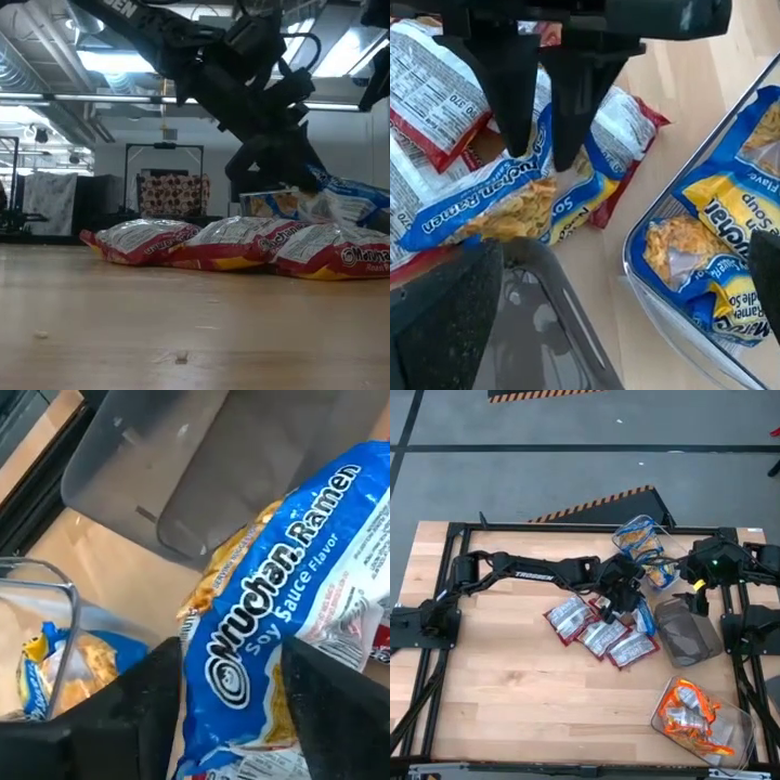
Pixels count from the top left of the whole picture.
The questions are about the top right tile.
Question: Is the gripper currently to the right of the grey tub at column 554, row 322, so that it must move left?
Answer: yes

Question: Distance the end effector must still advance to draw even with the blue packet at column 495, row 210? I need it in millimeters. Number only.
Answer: 123

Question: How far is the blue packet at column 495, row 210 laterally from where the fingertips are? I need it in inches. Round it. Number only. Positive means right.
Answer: -3

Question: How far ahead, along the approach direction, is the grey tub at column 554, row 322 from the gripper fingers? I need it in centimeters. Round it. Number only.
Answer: 14

